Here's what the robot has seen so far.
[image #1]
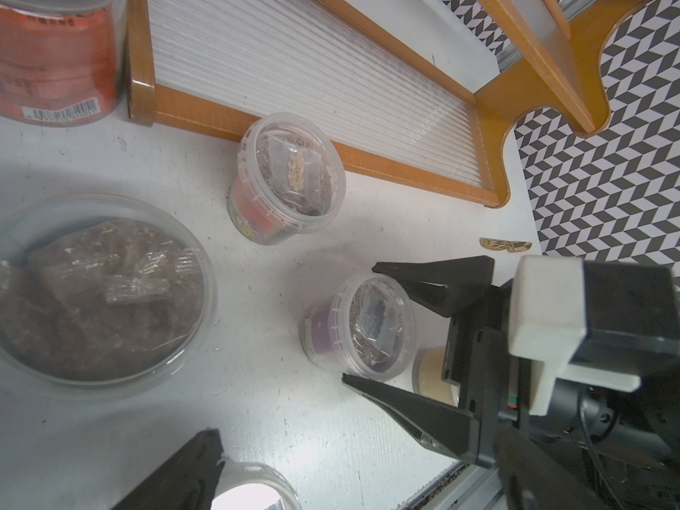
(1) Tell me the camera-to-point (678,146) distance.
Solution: 51.7 cm.
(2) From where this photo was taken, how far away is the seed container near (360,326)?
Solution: 18.6 cm.
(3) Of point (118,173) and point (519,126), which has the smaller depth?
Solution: Point (118,173).
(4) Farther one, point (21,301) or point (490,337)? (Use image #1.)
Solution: Point (490,337).
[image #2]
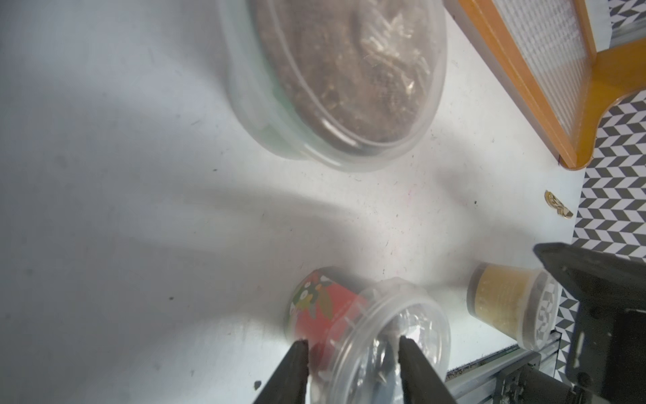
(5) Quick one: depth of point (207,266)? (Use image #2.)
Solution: 10.6 cm.
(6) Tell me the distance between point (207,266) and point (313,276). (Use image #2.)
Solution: 5.7 cm.
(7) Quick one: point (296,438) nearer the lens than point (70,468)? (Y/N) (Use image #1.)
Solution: N.
